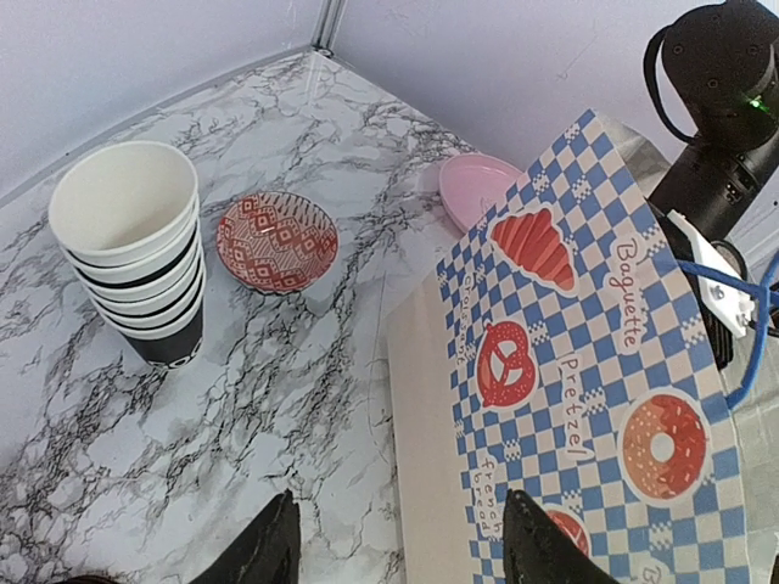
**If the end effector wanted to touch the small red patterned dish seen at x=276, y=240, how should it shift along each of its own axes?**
Left: 13.0 cm, down: 3.1 cm and forward: 34.8 cm.

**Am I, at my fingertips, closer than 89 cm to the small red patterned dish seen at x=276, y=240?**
Yes.

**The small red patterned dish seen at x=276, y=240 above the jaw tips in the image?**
Yes.

